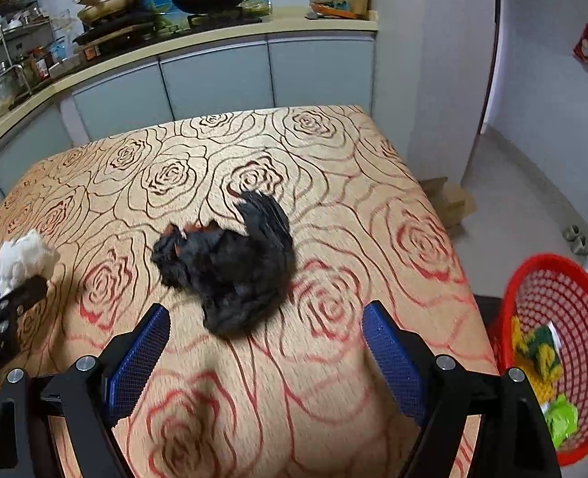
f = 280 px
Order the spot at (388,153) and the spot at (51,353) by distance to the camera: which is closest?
The nearer one is the spot at (51,353).
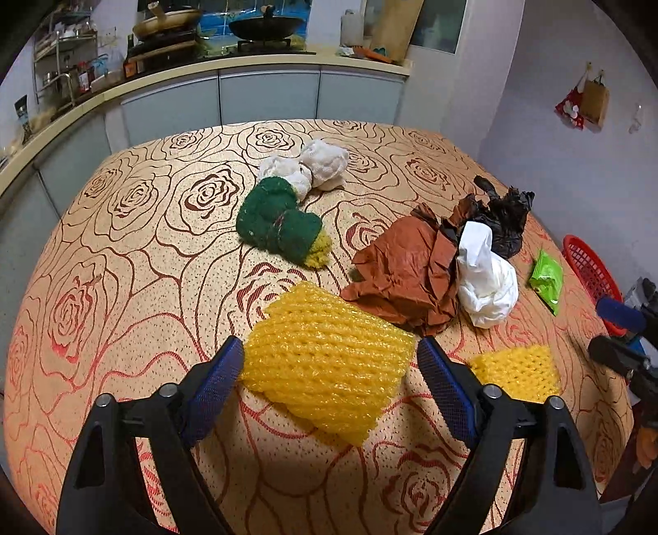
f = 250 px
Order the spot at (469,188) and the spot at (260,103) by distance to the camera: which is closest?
The nearer one is the spot at (469,188).
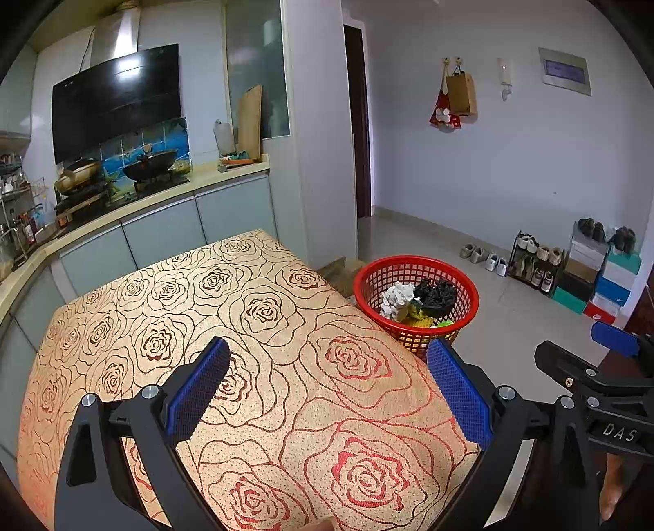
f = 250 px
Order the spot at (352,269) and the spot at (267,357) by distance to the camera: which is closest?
The nearer one is the spot at (267,357).
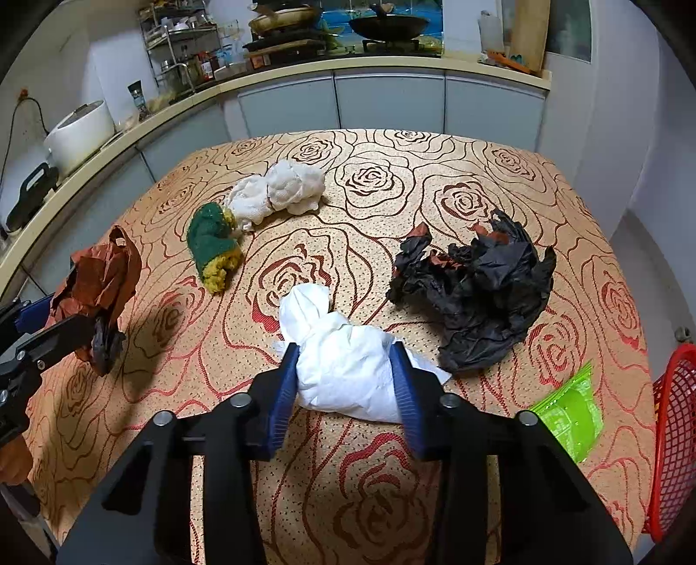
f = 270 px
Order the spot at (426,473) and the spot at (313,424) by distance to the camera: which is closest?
The nearer one is the spot at (426,473).
